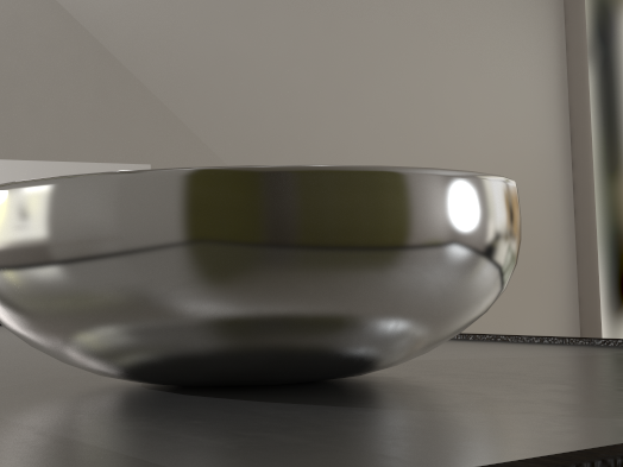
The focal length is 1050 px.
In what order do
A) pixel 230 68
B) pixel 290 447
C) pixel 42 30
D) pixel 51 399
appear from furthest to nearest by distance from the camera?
pixel 230 68, pixel 42 30, pixel 51 399, pixel 290 447

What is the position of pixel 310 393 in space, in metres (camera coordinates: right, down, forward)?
(0.00, 0.08, 0.51)

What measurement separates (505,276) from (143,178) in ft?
0.67

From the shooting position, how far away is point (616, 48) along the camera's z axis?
16.6 ft

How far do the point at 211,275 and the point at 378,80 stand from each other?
4.27m

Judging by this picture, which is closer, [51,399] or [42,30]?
[51,399]

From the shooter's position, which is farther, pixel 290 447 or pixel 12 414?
pixel 12 414

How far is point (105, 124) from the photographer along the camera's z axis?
3.92 meters

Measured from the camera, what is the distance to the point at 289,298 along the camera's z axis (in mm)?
466

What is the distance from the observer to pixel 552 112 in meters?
5.26

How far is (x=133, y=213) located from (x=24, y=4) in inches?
139

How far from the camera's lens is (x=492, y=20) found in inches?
199

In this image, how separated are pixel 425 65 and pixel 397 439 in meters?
4.55

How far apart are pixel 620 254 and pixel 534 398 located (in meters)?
4.77

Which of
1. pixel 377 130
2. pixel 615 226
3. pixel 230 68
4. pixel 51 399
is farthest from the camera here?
pixel 615 226

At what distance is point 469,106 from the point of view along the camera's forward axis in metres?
4.95

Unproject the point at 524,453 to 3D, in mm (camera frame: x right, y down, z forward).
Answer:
(65, 67, 324)

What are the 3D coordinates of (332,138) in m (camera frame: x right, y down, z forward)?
(0.09, -0.41, 4.50)

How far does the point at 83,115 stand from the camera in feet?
12.7

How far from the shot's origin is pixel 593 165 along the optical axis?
517 cm

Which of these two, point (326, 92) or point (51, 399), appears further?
point (326, 92)

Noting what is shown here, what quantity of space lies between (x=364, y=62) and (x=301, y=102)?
0.40 meters

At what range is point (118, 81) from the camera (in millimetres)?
3958
